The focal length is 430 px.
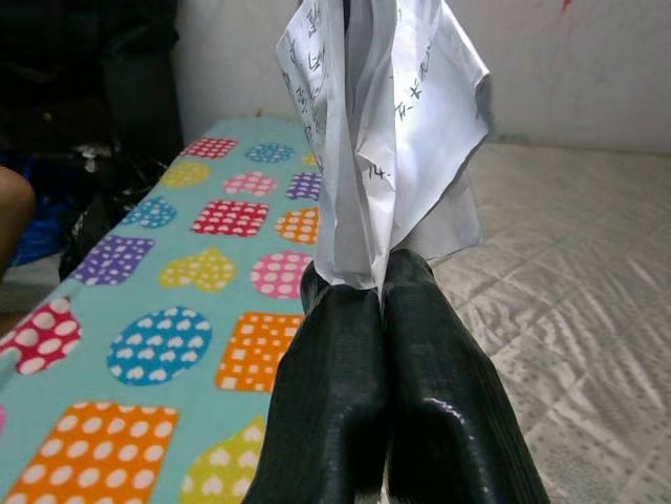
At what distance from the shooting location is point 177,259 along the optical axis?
72.4 centimetres

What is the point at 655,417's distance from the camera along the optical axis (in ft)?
1.697

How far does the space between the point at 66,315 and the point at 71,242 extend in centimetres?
39.8

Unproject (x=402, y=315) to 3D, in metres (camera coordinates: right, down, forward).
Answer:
(0.011, 0.011, 0.069)

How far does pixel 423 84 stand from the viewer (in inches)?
4.04

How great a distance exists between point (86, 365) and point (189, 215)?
0.372m

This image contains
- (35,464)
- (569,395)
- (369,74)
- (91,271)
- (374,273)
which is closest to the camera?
(374,273)

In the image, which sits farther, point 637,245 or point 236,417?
point 637,245

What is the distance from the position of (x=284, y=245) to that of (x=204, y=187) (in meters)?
0.282

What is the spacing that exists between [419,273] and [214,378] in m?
0.504

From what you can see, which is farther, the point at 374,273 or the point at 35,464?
the point at 35,464

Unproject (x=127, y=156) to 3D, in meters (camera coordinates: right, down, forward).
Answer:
(-0.511, -0.228, 1.054)

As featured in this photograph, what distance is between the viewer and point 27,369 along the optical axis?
20.79 inches

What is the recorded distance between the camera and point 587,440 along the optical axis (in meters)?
0.486

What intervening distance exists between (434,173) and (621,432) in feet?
1.829

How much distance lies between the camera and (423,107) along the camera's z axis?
102 mm

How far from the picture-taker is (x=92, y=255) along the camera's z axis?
0.720m

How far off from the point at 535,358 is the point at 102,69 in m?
1.018

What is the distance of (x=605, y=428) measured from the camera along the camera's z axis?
0.500 m

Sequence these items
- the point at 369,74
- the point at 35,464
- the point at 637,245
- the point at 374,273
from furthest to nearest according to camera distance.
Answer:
the point at 637,245 > the point at 35,464 > the point at 369,74 > the point at 374,273

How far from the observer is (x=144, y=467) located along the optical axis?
43.6cm

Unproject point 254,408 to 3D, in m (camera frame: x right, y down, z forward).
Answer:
(-0.093, 0.187, 0.499)

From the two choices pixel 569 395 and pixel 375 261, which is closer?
pixel 375 261
